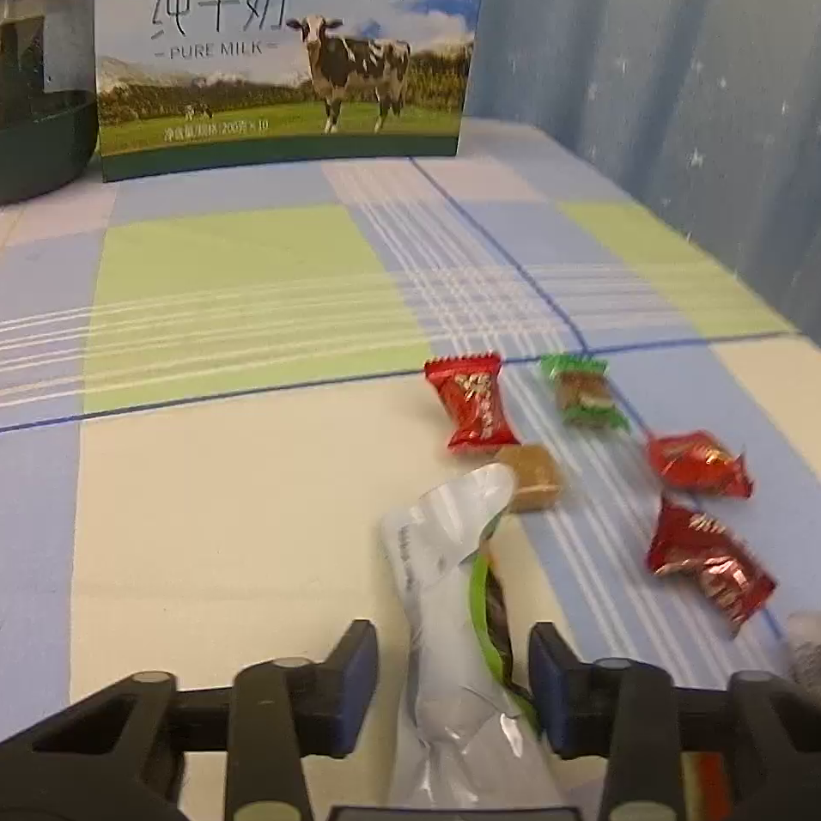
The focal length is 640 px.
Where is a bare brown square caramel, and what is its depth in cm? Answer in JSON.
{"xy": [535, 476], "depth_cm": 21.5}
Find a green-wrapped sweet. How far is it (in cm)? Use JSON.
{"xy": [581, 390], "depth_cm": 25.4}
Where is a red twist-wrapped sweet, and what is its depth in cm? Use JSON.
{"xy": [472, 404], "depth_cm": 22.8}
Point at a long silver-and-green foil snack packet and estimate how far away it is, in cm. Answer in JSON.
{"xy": [451, 623], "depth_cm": 14.5}
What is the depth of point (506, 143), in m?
0.518
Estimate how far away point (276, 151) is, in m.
0.407
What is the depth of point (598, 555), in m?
0.208
